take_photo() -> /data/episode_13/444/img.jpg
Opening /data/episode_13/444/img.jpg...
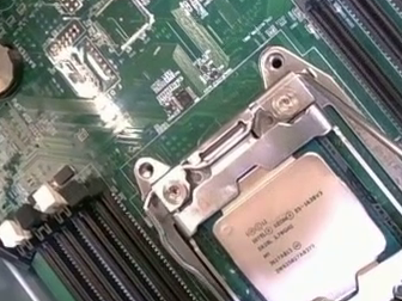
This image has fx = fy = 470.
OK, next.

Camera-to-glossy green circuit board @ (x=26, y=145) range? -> 17.5 cm
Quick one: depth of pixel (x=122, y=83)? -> 16.6 cm
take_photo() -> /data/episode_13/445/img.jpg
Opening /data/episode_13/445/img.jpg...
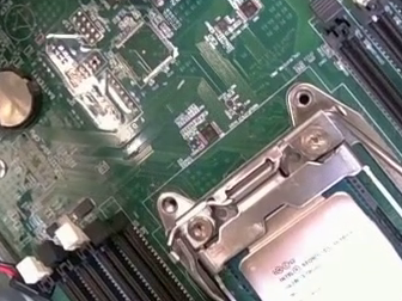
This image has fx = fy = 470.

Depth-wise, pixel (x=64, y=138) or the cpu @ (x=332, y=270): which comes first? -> The cpu @ (x=332, y=270)
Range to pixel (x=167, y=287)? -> 16.2 cm
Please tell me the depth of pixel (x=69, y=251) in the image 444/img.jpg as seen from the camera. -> 17.1 cm
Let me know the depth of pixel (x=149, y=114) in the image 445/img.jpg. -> 16.2 cm
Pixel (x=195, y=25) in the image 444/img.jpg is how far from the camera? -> 15.9 cm
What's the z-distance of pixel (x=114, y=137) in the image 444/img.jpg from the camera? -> 16.7 cm
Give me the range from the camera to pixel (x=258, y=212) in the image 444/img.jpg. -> 15.1 cm
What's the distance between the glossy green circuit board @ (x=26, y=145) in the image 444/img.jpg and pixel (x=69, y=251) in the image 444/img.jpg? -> 4.4 cm
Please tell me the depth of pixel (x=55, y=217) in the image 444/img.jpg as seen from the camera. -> 16.0 cm
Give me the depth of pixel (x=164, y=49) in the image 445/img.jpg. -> 15.9 cm
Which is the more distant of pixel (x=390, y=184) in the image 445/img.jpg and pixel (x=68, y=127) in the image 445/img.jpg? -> Pixel (x=68, y=127) in the image 445/img.jpg
